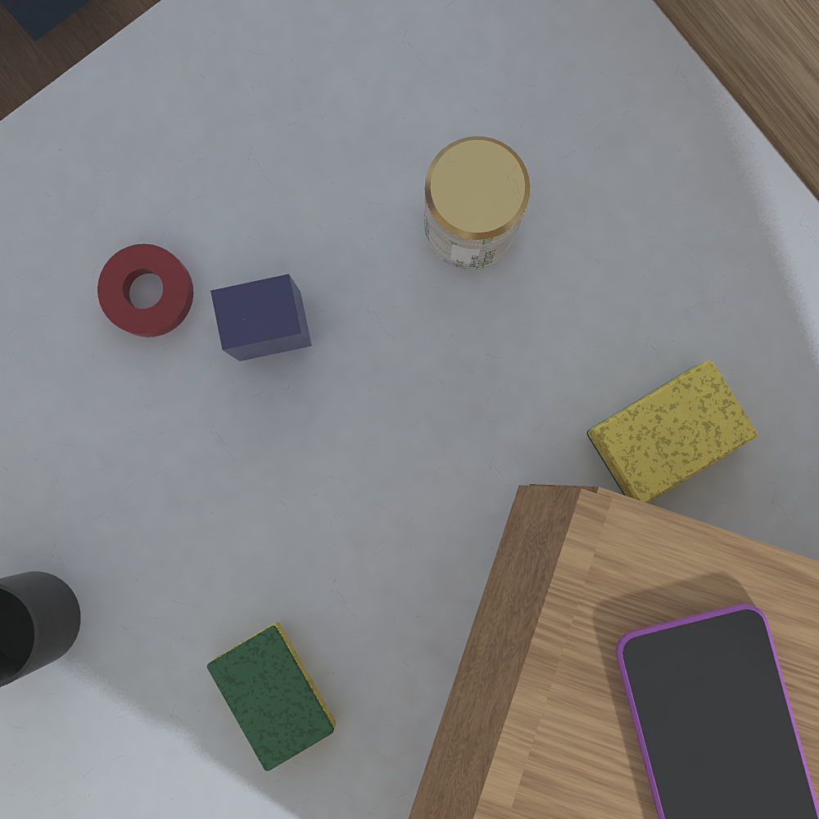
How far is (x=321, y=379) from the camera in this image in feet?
2.675

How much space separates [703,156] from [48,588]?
24.17 inches

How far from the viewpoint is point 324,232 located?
2.702 feet

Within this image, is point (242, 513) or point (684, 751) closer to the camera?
point (684, 751)

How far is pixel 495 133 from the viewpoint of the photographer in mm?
827

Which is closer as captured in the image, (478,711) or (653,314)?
(478,711)

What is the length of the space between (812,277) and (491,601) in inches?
14.59

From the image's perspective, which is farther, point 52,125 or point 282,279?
point 52,125

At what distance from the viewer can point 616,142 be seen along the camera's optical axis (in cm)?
82.6

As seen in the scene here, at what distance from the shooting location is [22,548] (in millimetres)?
809

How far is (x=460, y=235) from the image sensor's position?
71.4cm

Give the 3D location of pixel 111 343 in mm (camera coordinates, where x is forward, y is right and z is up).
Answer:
(819, -239, 53)

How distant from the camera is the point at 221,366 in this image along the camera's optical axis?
817mm

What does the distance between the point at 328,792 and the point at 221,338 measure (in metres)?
0.360

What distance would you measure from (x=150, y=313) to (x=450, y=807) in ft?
1.438

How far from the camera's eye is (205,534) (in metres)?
0.808

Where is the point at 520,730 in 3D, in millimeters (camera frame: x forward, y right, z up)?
(483, 52, -152)
